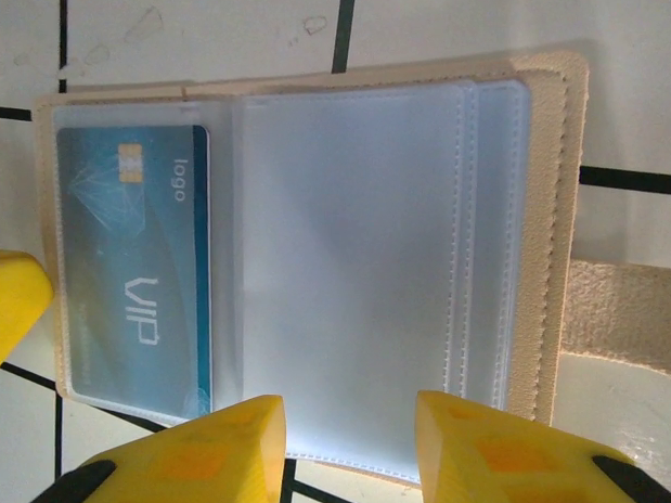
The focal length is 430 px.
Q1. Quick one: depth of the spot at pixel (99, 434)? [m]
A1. Roughly 0.158 meters

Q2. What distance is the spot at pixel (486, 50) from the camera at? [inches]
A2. Roughly 3.8 inches

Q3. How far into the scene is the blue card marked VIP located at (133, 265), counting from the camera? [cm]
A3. Roughly 12.8 centimeters

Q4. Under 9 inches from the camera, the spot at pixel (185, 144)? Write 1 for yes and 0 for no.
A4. 1

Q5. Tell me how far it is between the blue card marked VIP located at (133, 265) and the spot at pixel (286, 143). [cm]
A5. Roughly 6.0 centimeters

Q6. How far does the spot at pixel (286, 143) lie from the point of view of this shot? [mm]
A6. Roughly 110 millimeters

